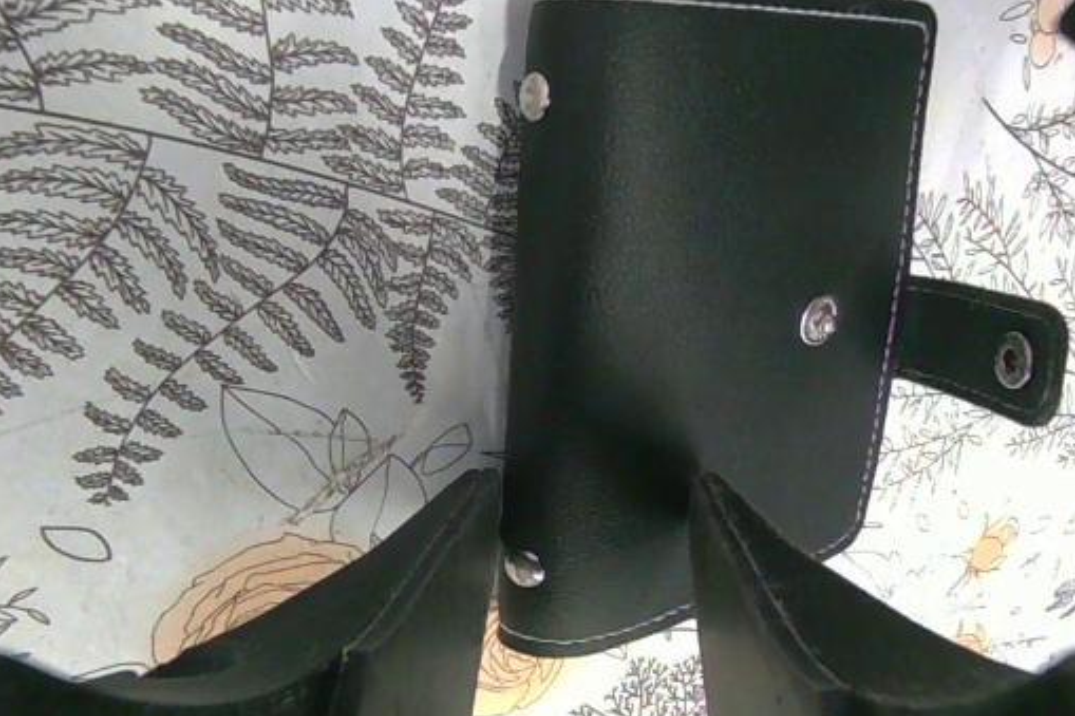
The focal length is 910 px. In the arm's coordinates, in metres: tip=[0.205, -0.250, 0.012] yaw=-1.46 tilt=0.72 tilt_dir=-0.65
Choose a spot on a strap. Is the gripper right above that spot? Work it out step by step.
Strap: pixel (985, 336)
Spot straight below the gripper: (593, 491)
Offset right in the picture ≈ 0.074 m
Offset up in the picture ≈ 0.018 m
Picture right, in the arm's axes = (cos(yaw), sin(yaw)) = (cos(-1.46), sin(-1.46)) = (0.111, -0.994)
Picture up, in the arm's axes = (-sin(yaw), cos(yaw)) = (0.994, 0.111)
Move = offset right × picture right + offset up × picture up = 0.074 × (0.111, -0.994) + 0.018 × (0.994, 0.111) = (0.026, -0.072) m
Goal = tip + move = (0.205, -0.250) + (0.026, -0.072) = (0.231, -0.322) m
Distance to move = √(0.026² + (-0.072)²) = 0.077 m
Lined up (within 0.02 m)? 0.077 ≥ 0.02, so no
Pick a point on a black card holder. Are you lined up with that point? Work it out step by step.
Black card holder: pixel (723, 98)
Spot straight below the gripper: (593, 491)
Offset right in the picture ≈ 0.020 m
Offset up in the picture ≈ 0.061 m
Picture right, in the arm's axes = (cos(yaw), sin(yaw)) = (cos(-1.46), sin(-1.46)) = (0.111, -0.994)
Picture up, in the arm's axes = (-sin(yaw), cos(yaw)) = (0.994, 0.111)
Move = offset right × picture right + offset up × picture up = 0.020 × (0.111, -0.994) + 0.061 × (0.994, 0.111) = (0.063, -0.013) m
Goal = tip + move = (0.205, -0.250) + (0.063, -0.013) = (0.268, -0.263) m
Distance to move = √(0.063² + (-0.013)²) = 0.064 m
Lined up (within 0.02 m)? 0.064 ≥ 0.02, so no
